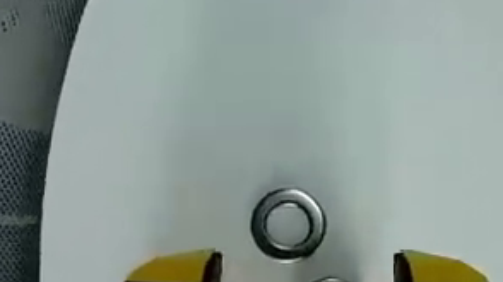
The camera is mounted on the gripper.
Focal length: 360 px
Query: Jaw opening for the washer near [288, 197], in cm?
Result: 3.7 centimeters
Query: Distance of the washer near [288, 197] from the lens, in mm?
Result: 176 millimeters
